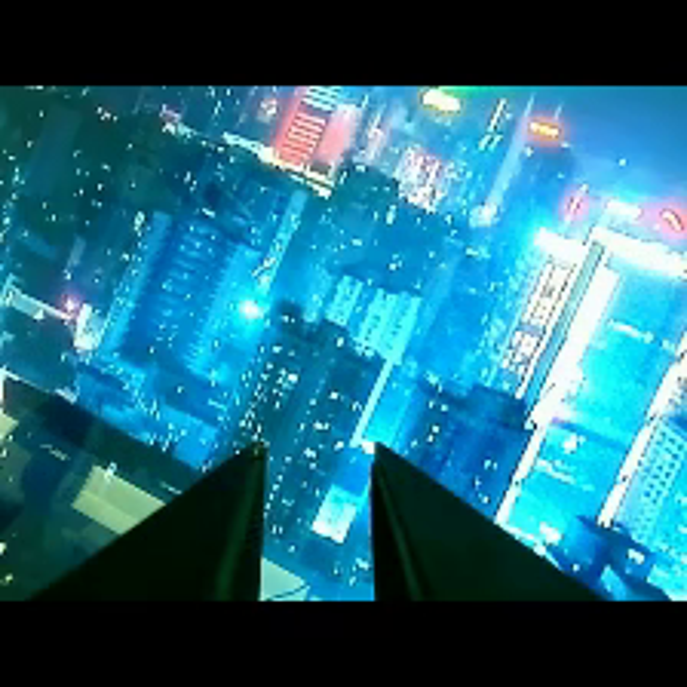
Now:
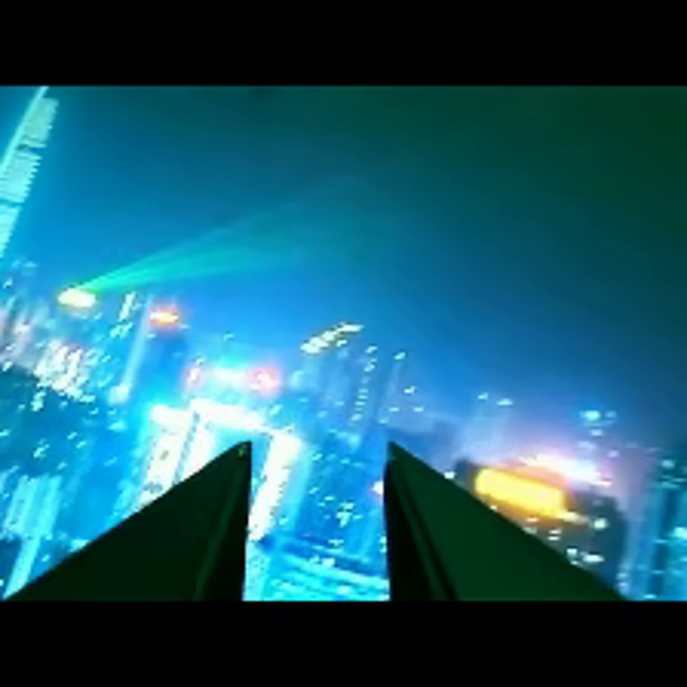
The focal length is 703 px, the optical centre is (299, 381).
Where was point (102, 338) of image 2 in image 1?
[467, 150]
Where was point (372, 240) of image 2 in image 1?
out of view
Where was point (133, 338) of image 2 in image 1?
[503, 153]
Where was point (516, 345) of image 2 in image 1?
out of view
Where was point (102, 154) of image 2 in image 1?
out of view
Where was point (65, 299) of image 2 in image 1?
[429, 99]
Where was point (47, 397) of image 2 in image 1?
[401, 210]
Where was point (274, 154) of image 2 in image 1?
out of view
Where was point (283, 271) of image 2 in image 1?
out of view
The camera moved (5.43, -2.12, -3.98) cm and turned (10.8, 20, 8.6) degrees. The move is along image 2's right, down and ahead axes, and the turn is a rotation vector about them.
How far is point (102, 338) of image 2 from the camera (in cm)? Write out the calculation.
Same point in image 1: (467, 150)
Lens distortion: small
Without the rotation = (467, 150) rotated by (-10.8, -20, -8.6) degrees = (192, 290)
Shift in x = 192 - 102 = 90 px
Pixels from centre = 192 - 299 = -107 px
Depth = (focal length * move right - pixels from centre * move ahead) / shift = (703 * 5.43 - (-107) * (-3.98)) / 90 = (3817.29 - 425.86) / 90 = 3391.43 / 90 = 37.7 cm
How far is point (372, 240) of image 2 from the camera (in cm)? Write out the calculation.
Same point in image 1: out of view, so can't triangulate
Depth by eye ≈ 38.8 cm
